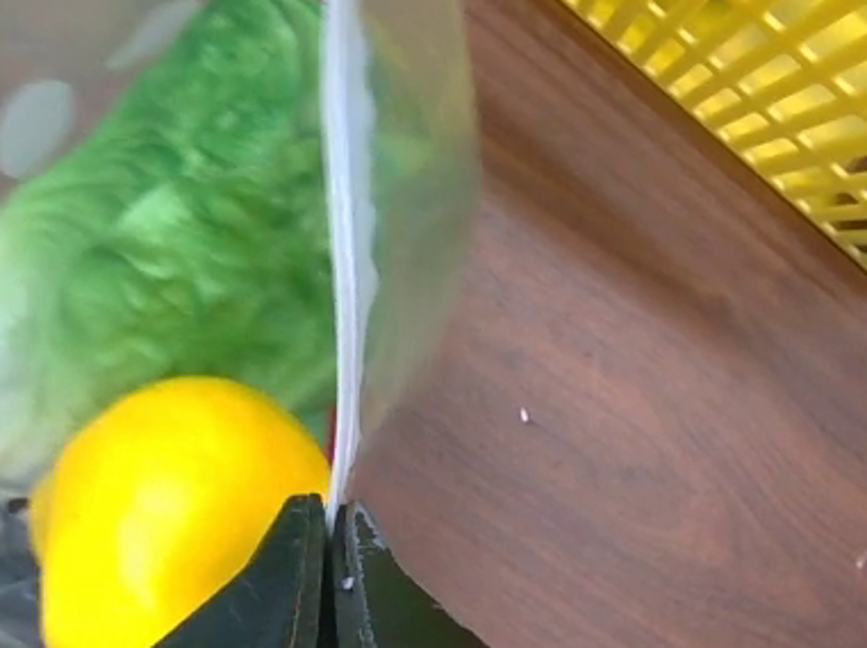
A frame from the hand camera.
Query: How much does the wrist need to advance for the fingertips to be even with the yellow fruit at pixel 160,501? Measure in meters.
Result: 0.020 m
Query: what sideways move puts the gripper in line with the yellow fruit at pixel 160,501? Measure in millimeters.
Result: Left by 35 mm
